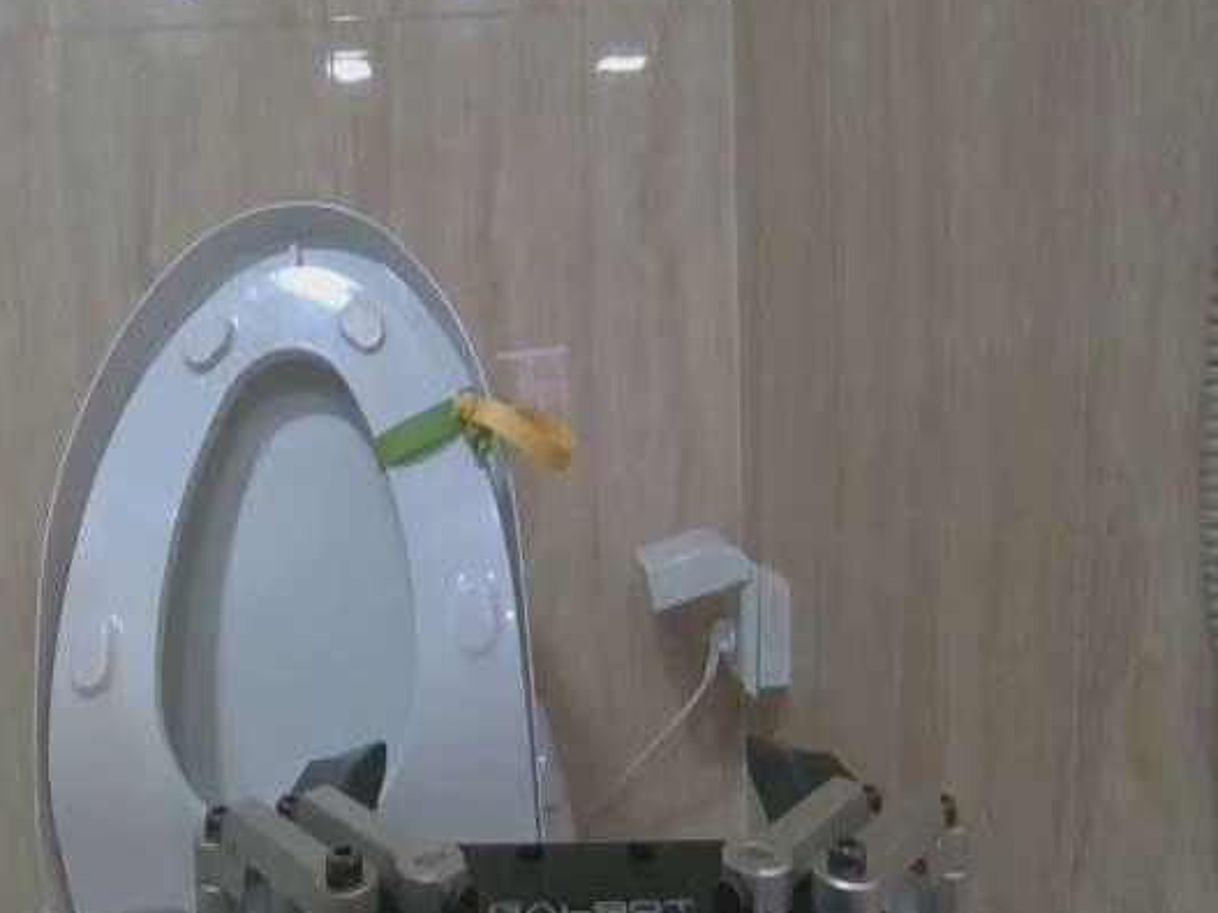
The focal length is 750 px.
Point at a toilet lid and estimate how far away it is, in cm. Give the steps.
Location: (264, 604)
Opposite edges: (41, 599), (517, 559)
Span in the image = √((517 − 41)² + (599 − 559)²) = 478 px
Real span ≈ 36.5 cm
Depth = focal length × real span / span in the image = 750 × 36.5 / 478 = 57.3 cm
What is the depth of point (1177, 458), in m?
0.349
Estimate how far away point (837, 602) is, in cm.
69.9
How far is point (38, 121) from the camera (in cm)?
83.9
